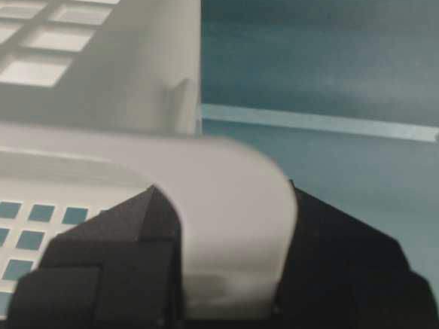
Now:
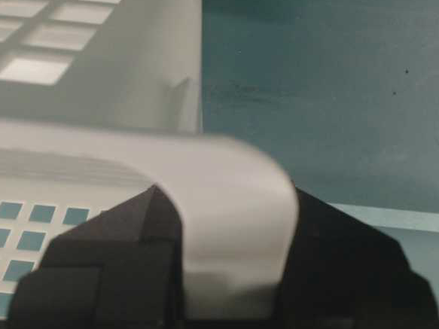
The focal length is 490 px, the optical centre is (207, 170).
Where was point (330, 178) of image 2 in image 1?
[273, 91]
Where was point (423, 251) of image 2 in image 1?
[338, 150]
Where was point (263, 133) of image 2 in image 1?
[229, 58]
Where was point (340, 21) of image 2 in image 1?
out of view
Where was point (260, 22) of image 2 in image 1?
out of view
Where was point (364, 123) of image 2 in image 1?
[291, 50]
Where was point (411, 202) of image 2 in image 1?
[326, 110]
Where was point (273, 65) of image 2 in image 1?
[234, 9]
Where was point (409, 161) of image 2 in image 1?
[322, 78]
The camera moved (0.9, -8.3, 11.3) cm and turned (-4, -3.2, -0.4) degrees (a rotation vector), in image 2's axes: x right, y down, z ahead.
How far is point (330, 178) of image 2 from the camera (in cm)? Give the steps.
Match in image 1: (273, 91)
Lens distortion: small
Without the rotation = (273, 91) rotated by (4, 3.2, 0.4) degrees = (303, 55)
Parallax in y = 55 − 178 = -123 px
Pixels from centre = 55 − 170 = -115 px
Depth = (focal length × move down − pixels from centre × move ahead) / parallax = (490 × (-8.3) − (-115) × 11.3) / (-123) = (-4067 − (-1299.5)) / (-123) = -2767.5 / (-123) = 22.5 cm
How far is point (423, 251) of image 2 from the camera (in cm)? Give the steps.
Match in image 1: (338, 150)
Lens distortion: small
Without the rotation = (338, 150) rotated by (4, 3.2, 0.4) degrees = (369, 116)
Parallax in y = 116 − 251 = -135 px
Pixels from centre = 116 − 170 = -54 px
Depth = (focal length × move down − pixels from centre × move ahead) / parallax = (490 × (-8.3) − (-54) × 11.3) / (-135) = (-4067 − (-610.2)) / (-135) = -3456.8 / (-135) = 25.6 cm
